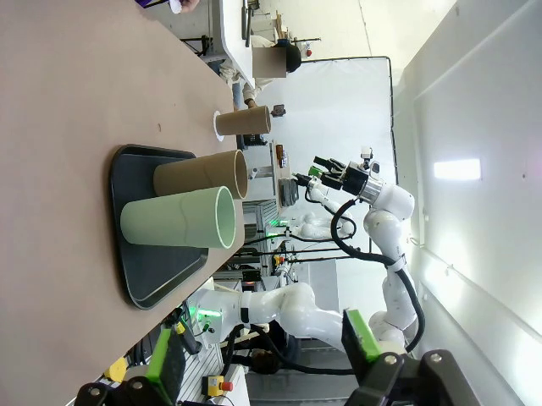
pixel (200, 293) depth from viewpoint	1.01 meters.
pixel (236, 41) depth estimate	1.24 meters.
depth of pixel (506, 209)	1.97 meters.
